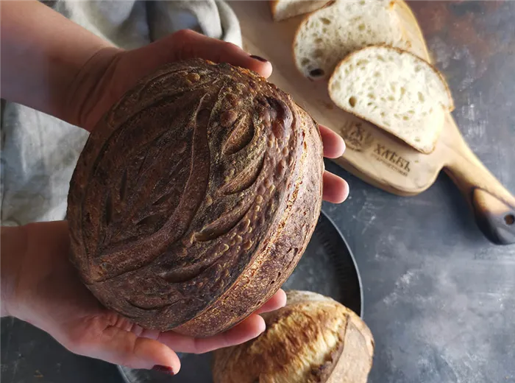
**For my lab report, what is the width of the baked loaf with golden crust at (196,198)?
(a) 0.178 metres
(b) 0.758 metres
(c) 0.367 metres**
a

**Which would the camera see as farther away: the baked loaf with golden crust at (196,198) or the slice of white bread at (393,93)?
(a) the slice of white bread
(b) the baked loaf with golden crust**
a

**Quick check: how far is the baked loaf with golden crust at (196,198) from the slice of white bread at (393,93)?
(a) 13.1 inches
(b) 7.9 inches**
a

